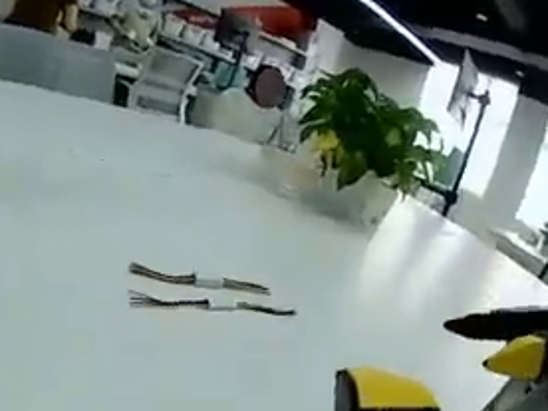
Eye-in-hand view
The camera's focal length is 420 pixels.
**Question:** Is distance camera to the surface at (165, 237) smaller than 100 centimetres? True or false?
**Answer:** True.

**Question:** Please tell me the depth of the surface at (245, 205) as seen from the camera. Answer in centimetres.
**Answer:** Estimated at 74 centimetres.

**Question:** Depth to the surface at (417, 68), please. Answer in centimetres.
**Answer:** Roughly 619 centimetres from the viewpoint.

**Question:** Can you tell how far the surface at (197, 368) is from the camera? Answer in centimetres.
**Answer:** Estimated at 29 centimetres.

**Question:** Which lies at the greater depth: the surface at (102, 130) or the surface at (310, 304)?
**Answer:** It's the surface at (102, 130).

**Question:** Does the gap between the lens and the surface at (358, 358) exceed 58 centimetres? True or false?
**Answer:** False.

